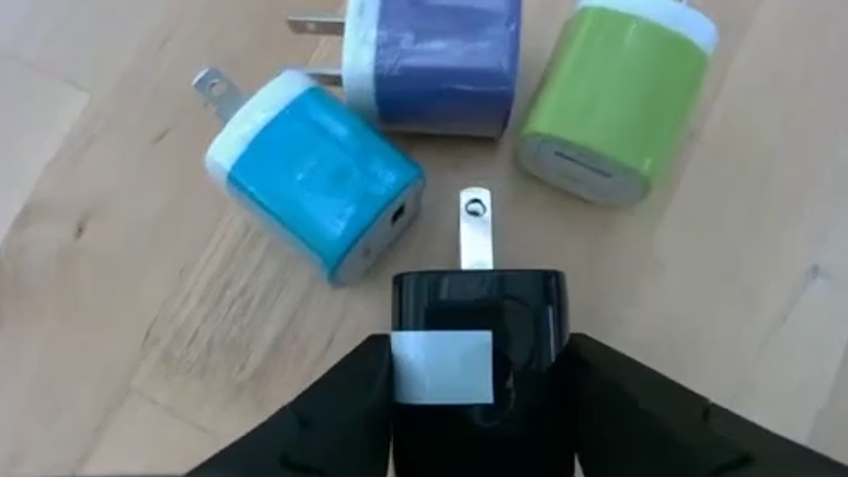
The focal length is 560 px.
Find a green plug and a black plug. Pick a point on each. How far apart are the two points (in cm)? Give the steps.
Green plug: pixel (618, 95), depth: about 10.1 cm
Black plug: pixel (481, 378), depth: about 9.4 cm
Offset across the image: about 5.6 cm
Depth offset = 10.1 - 9.4 = 0.7 cm
Total distance = sqrt(offset across the image^2 + depth offset^2) = sqrt(5.6^2 + 0.7^2) = 5.6 cm
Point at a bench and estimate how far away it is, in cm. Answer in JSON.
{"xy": [24, 215], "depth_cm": 13.5}
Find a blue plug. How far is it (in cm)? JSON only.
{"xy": [313, 174], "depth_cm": 10.2}
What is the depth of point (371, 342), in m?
0.101
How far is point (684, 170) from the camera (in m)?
0.128
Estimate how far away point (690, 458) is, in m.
0.062
